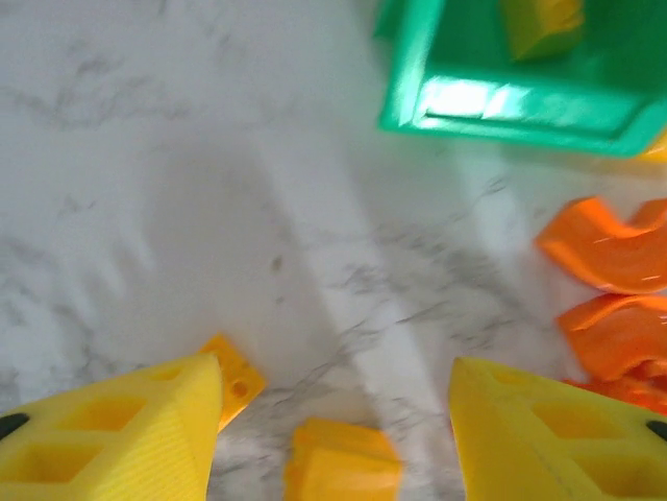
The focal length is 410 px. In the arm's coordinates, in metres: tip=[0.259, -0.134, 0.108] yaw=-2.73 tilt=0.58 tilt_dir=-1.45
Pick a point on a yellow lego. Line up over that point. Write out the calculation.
Yellow lego: at (341, 461)
Going straight down, the gripper lands at: (298, 319)
Error right in the picture ≈ 0.014 m
Error up in the picture ≈ -0.052 m
Picture right, in the arm's axes = (cos(yaw), sin(yaw)) = (cos(-2.73), sin(-2.73)) = (-0.916, -0.400)
Picture up, in the arm's axes = (-sin(yaw), cos(yaw)) = (0.400, -0.916)
Move = error right × picture right + error up × picture up = 0.014 × (-0.916, -0.400) + (-0.052) × (0.400, -0.916) = (-0.034, 0.042) m
New position = tip + move = (0.259, -0.134) + (-0.034, 0.042) = (0.225, -0.092) m
Length of the move = √((-0.034)² + 0.042²) = 0.054 m
Lined up before the move (within 0.02 m)? 0.054 ≥ 0.02, so no
